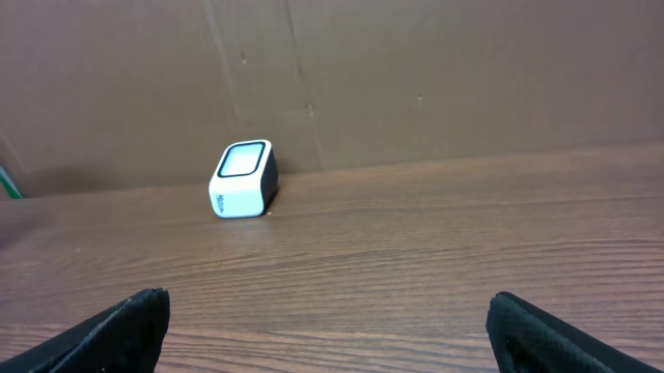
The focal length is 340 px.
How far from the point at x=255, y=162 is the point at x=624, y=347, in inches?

About 19.0 inches.

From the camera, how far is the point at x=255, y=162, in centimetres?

About 55.2 centimetres.

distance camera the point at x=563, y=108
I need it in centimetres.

About 52.9 centimetres.

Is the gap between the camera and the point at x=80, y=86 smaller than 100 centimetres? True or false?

True.

